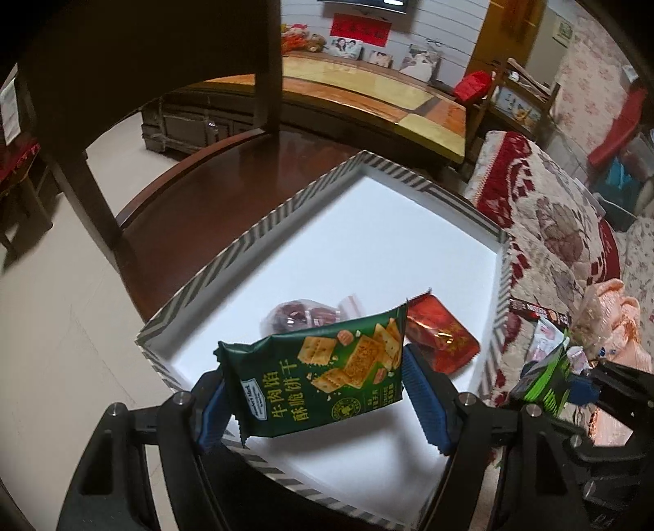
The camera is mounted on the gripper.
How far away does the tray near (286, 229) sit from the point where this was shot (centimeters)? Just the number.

23.3

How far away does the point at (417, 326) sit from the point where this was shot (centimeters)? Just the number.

17.7

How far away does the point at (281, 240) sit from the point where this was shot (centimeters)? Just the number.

23.0

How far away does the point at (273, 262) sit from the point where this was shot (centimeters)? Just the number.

21.8

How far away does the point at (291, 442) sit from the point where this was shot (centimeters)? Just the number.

14.0

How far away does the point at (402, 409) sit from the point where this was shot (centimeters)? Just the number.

16.2

